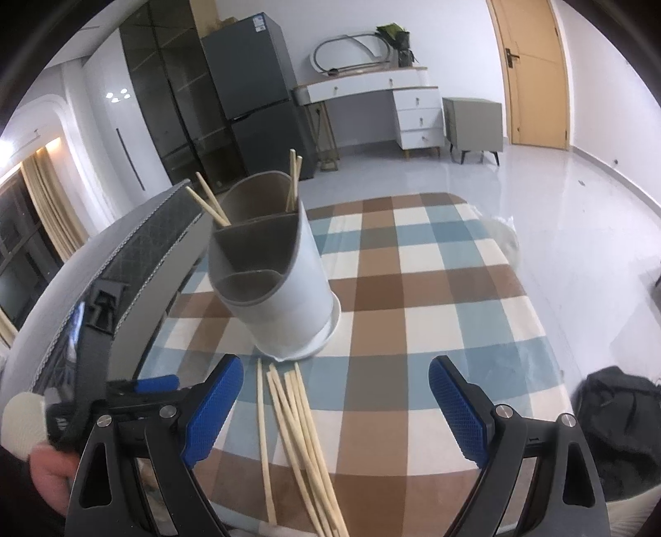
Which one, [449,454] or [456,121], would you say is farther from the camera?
[456,121]

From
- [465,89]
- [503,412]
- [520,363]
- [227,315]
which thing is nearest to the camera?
[503,412]

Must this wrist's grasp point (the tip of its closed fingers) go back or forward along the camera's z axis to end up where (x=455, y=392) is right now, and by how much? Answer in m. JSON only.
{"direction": "back", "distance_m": 0.046}

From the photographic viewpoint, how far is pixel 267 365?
287 mm

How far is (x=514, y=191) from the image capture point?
1.12 meters

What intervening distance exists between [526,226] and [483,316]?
965 mm

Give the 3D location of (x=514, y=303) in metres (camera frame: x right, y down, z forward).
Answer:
(0.220, 0.021, 0.262)

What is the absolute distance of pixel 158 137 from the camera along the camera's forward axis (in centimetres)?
153.1

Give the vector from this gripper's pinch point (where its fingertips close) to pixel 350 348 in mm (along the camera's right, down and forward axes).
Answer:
(14, 32, 152)

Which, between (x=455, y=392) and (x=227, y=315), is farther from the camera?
(x=227, y=315)

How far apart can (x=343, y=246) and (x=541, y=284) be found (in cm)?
72.7

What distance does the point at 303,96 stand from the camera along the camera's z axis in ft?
4.52

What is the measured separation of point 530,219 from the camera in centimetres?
91.6

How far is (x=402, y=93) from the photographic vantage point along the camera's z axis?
133.8 cm

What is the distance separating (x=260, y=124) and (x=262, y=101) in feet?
0.58

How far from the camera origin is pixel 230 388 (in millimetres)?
97

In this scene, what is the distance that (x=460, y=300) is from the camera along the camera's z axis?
289mm

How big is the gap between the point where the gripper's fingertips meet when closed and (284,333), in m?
0.13

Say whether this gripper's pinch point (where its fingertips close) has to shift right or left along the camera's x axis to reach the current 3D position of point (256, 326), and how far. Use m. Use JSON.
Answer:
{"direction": "left", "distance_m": 0.079}

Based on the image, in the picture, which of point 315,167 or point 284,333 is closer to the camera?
point 284,333

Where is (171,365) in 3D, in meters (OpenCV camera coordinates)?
(-0.254, 0.120, 0.317)

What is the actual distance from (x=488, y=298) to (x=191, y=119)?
226.0cm

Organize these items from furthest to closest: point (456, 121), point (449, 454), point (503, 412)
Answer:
point (456, 121), point (449, 454), point (503, 412)

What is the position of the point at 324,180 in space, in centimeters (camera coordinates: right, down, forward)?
(-9.5, -76.8, 171.8)

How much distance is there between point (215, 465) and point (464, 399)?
10.37 inches

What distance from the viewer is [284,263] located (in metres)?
0.26

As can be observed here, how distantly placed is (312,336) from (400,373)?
10.0 centimetres
